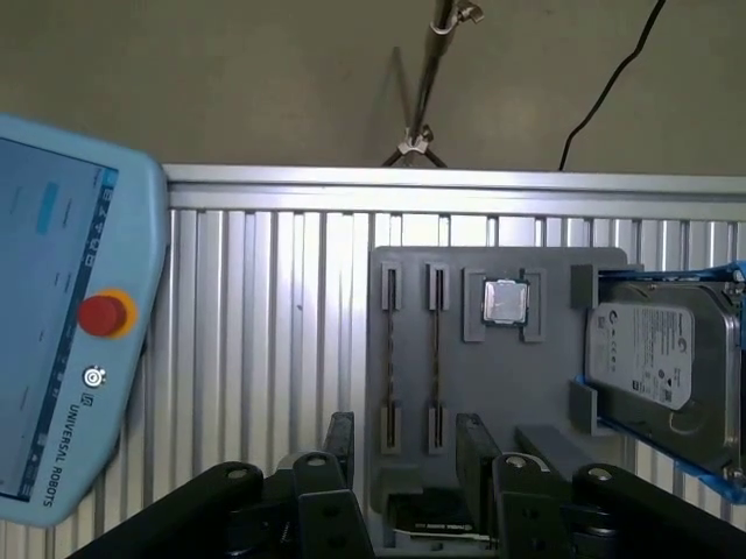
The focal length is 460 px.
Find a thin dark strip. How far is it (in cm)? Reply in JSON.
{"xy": [392, 361], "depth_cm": 36.5}
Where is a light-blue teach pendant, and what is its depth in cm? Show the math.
Position in the image: (60, 338)
Endpoints: (85, 136), (85, 494)
Apparent size = 494 - 136 = 358 px
Real size ≈ 26.9 cm
Depth = focal length × real size / apparent size = 460 × 26.9 / 358 = 34.6 cm
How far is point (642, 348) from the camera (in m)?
0.29
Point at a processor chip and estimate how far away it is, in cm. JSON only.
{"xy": [506, 301], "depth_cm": 35.5}
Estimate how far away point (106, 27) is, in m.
1.17
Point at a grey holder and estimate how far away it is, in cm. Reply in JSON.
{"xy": [408, 262], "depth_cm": 36.5}
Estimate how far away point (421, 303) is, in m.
0.36
